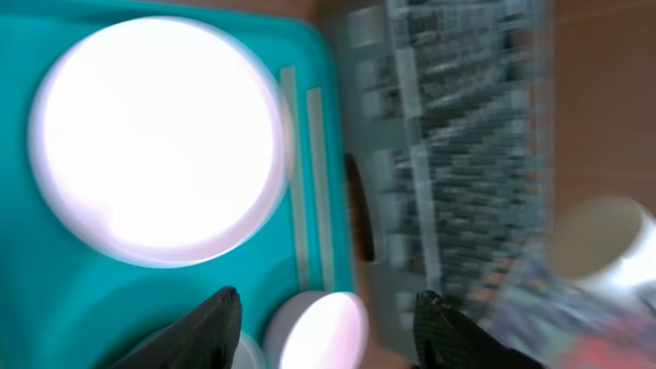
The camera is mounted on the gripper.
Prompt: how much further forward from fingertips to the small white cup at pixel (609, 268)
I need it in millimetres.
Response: around 185 millimetres

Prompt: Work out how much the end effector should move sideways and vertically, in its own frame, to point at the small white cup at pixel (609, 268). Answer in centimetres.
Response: right by 27.5 centimetres / down by 14.3 centimetres

